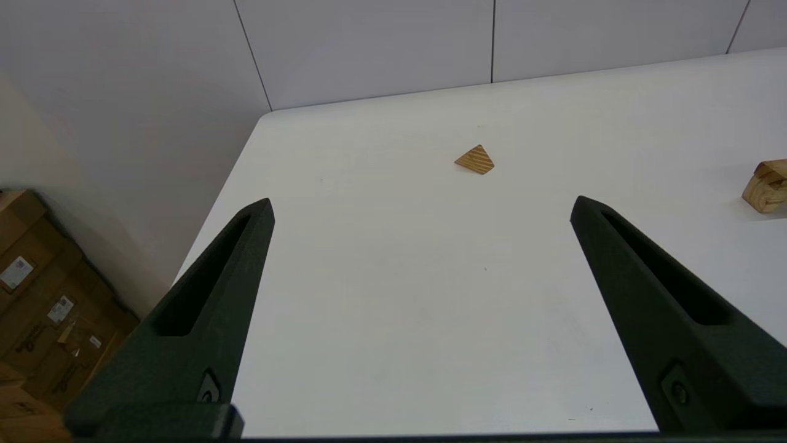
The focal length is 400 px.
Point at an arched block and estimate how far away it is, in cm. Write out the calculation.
Position in the image: (764, 194)
Edges: (764, 161), (764, 213)
Apparent size = 213 - 161 = 52 px
Actual size: about 5.1 cm
Depth = focal length * actual size / apparent size = 400 * 5.1 / 52 = 39.2 cm
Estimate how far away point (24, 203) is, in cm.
87.1
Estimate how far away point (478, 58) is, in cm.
67.8
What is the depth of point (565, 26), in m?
0.647
